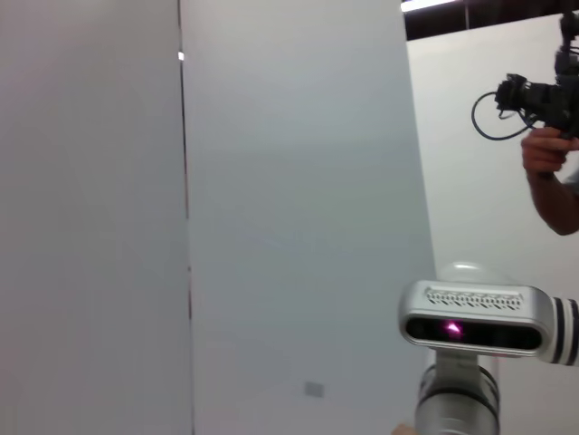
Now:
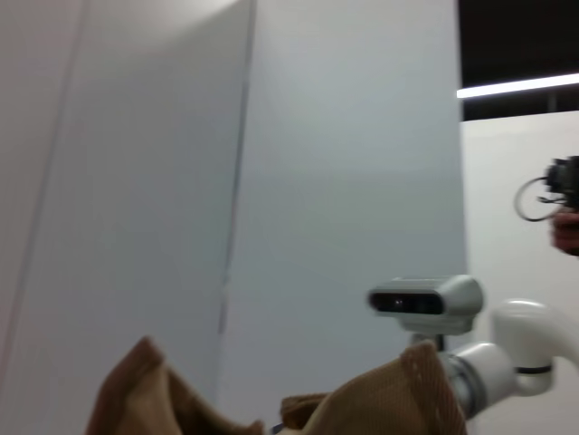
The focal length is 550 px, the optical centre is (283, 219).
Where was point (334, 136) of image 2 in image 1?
[284, 105]
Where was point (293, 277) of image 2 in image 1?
[261, 259]
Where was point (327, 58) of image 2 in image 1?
[265, 19]
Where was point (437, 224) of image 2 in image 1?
[399, 190]
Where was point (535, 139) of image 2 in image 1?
[458, 58]
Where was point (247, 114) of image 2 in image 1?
[187, 88]
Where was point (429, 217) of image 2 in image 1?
[391, 183]
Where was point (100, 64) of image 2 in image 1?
[28, 69]
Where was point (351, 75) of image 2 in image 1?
[294, 37]
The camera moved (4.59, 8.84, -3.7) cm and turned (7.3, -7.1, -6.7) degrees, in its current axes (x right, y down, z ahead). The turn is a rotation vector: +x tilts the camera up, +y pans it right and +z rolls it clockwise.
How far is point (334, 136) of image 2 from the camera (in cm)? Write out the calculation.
Same point in image 1: (284, 105)
Lens distortion: small
With the camera's turn undone = (284, 105) rotated by (-7.3, 7.1, 6.7) degrees = (361, 181)
Shift in y = 181 - 136 = 45 px
Pixels from centre = 181 - 219 = -38 px
Depth = (focal length * move down - pixels from centre * move ahead) / shift = (550 * 8.84 - (-38) * (-3.7)) / 45 = (4862 - 140.6) / 45 = 4721.4 / 45 = 104.9 cm
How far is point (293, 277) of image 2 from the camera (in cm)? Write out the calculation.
Same point in image 1: (261, 259)
Lens distortion: small
With the camera's turn undone = (261, 259) rotated by (-7.3, 7.1, 6.7) degrees = (321, 332)
Shift in y = 332 - 277 = 55 px
Pixels from centre = 332 - 219 = 113 px
Depth = (focal length * move down - pixels from centre * move ahead) / shift = (550 * 8.84 - 113 * (-3.7)) / 55 = (4862 - (-418.1)) / 55 = 5280.1 / 55 = 96.0 cm
